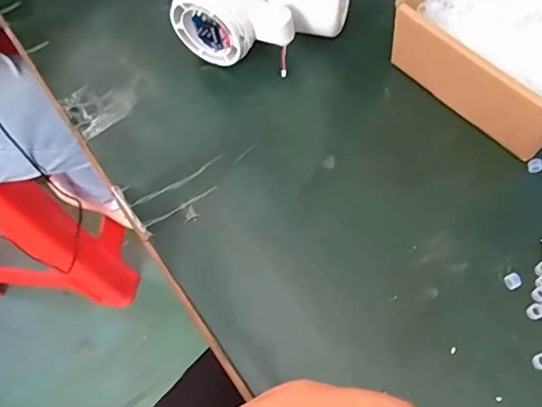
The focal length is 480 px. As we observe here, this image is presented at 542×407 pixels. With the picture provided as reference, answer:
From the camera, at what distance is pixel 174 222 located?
32.7 centimetres

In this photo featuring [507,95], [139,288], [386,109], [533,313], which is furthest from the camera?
[139,288]

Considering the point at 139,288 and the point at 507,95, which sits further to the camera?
the point at 139,288

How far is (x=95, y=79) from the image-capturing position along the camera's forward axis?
39.5cm

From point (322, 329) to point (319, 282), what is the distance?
0.030m

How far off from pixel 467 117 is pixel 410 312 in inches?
6.01

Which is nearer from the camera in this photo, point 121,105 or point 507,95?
point 507,95

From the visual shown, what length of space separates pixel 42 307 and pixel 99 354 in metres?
0.184

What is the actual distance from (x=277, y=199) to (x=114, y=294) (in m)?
0.845

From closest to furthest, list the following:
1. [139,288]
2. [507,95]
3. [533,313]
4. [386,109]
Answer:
1. [533,313]
2. [507,95]
3. [386,109]
4. [139,288]

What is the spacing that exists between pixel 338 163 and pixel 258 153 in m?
0.057

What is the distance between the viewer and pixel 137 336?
1.051 meters

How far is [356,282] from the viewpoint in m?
0.297

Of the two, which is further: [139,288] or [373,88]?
[139,288]

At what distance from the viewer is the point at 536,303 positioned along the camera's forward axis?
10.72 inches

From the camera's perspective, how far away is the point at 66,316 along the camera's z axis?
111.6 centimetres

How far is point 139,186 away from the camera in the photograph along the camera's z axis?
344mm

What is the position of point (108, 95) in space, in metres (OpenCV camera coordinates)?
(-0.120, -0.080, 0.390)

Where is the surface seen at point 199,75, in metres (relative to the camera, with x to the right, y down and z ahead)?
(-0.052, -0.096, 0.387)

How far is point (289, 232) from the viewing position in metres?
0.318

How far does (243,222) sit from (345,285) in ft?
0.258

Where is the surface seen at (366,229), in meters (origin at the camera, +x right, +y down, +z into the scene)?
(0.063, 0.017, 0.313)

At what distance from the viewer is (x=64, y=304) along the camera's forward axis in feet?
3.679
